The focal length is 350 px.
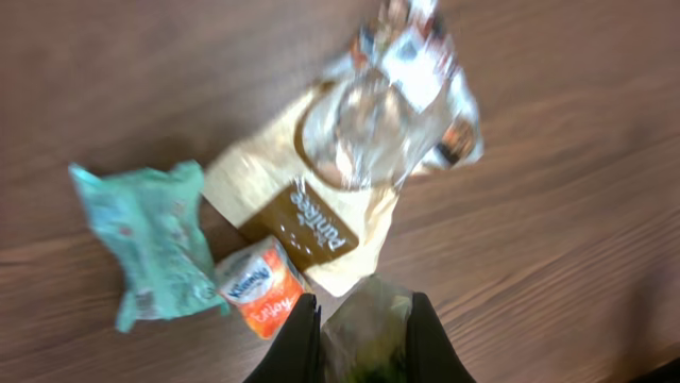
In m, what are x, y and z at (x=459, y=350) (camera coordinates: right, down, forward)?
(0.122, 0.163, 0.354)

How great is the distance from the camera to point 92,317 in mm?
258

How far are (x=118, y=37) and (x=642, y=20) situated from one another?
48.2cm

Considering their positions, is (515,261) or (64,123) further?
(515,261)

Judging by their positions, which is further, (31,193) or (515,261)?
(515,261)

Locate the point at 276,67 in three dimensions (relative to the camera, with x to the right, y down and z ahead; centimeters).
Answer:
(-5.0, -9.6, 26.6)

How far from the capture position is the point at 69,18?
0.748 feet

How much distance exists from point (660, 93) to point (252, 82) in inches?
16.92

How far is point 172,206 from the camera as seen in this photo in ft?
0.753

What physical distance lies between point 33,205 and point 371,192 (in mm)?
239

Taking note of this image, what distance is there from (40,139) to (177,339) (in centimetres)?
17.7

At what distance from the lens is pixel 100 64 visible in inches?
9.30

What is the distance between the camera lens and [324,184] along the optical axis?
258 mm

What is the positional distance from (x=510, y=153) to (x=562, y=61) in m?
0.104

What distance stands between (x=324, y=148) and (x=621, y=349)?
0.450 metres

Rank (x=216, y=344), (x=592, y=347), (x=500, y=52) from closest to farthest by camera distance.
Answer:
(x=216, y=344) < (x=500, y=52) < (x=592, y=347)

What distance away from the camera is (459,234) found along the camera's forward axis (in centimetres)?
33.2

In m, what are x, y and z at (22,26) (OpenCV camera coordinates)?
(-0.207, -0.108, 0.223)

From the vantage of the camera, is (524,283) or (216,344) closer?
(216,344)

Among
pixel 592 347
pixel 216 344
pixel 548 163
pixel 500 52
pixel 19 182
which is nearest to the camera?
pixel 19 182

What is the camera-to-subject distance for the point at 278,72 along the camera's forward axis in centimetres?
26.7

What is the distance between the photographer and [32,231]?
0.240m

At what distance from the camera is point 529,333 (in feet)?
1.235
